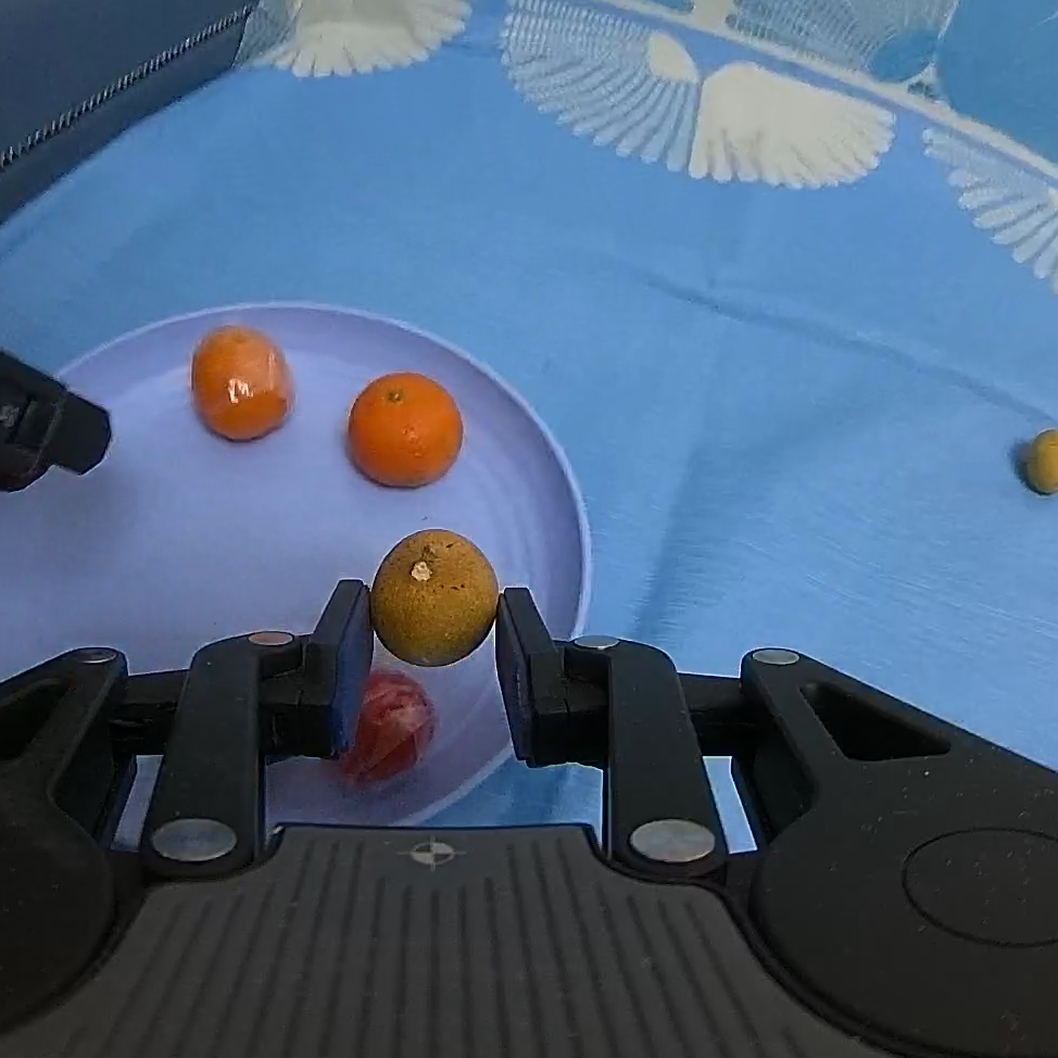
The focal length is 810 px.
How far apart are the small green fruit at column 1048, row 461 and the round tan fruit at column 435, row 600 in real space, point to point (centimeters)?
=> 29
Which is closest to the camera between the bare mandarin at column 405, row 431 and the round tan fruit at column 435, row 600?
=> round tan fruit
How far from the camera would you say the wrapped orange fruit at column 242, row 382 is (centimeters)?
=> 27
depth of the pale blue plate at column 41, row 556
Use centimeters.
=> 24
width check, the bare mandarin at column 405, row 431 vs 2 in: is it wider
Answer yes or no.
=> No.
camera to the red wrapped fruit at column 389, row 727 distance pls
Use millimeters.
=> 191
